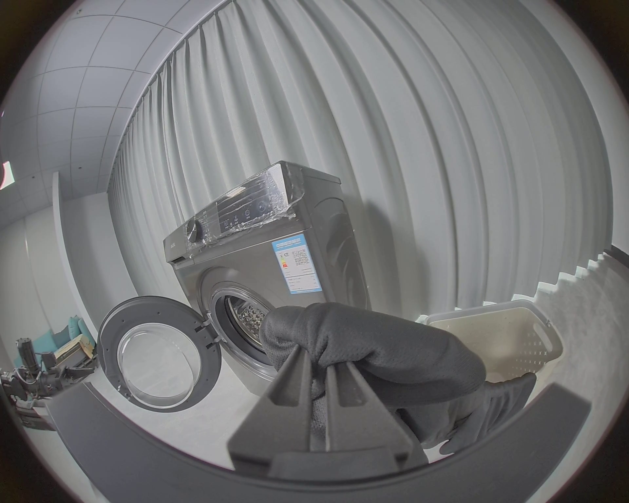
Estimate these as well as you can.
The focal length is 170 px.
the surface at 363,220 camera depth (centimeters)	80.2
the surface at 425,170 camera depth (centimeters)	61.5
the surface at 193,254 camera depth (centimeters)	42.4
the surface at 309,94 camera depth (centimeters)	64.0
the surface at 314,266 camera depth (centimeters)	29.8
